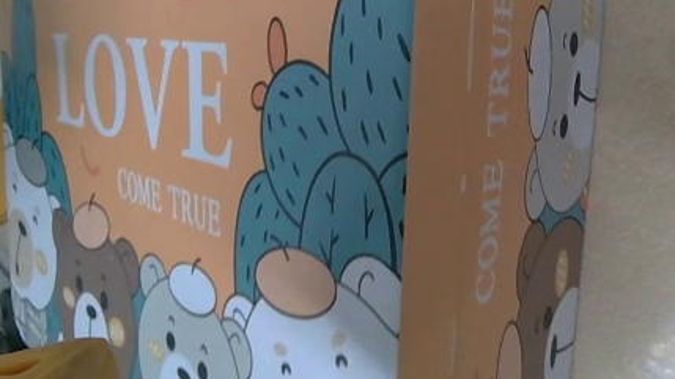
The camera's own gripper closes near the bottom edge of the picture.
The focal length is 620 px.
Question: In this image, is the box near x=299, y=118 less than 4 inches from the tips of the fingers?
a: No
b: Yes
Answer: b

